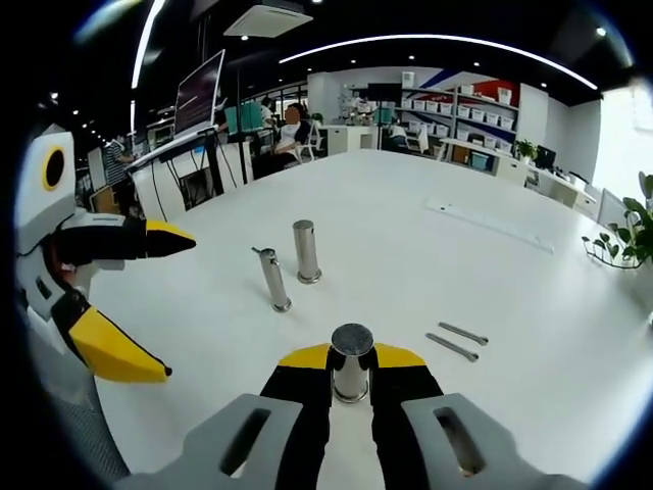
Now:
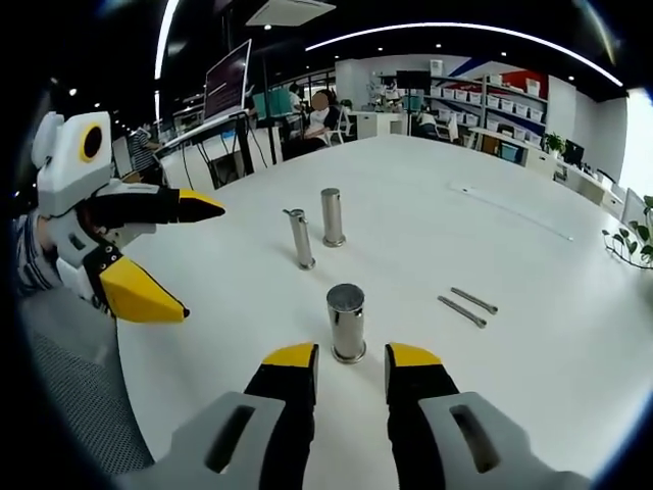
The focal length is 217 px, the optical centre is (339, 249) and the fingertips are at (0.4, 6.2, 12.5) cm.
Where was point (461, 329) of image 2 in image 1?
[452, 364]
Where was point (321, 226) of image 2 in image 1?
[295, 261]
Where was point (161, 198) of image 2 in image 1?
[128, 231]
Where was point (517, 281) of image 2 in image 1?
[504, 305]
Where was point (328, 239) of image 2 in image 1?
[302, 275]
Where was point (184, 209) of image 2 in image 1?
[152, 243]
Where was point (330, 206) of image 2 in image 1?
[303, 241]
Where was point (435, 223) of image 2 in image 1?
[415, 248]
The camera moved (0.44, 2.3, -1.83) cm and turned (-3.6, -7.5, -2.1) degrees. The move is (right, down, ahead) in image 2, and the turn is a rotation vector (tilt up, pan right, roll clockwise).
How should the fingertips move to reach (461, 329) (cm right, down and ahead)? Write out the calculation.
In image 1: (452, 364)
Lens distortion: too large to triangulate
Estimated depth ≈ 15.1 cm
Right of the camera ≈ 10.1 cm
Down from the camera ≈ 6.6 cm
From the fingertips = (right, down, depth) - fingertips = (10.1, 6.6, 15.1) - (0.4, 6.2, 12.5) = (9.7, 0.4, 2.6) cm
Between the fingers? no
